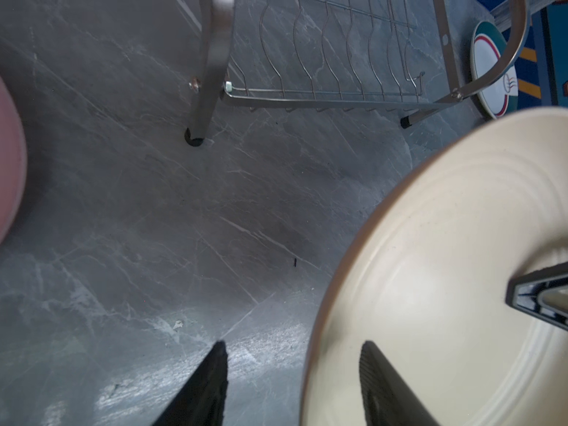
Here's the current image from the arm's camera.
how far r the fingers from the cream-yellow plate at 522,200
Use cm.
Distance from the claw tips to the cream-yellow plate at 522,200 is estimated at 13.3 cm.
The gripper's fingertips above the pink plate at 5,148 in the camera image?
No.
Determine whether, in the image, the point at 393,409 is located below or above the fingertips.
The point at 393,409 appears below the fingertips in the image.
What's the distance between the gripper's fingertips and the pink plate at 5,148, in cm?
The distance separating the pink plate at 5,148 from the fingertips is 20.6 cm.
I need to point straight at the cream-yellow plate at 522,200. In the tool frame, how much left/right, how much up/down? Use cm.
In gripper coordinates, pointing the fingers straight at the cream-yellow plate at 522,200 calls for a shift of 11.6 cm to the right and 3.8 cm up.
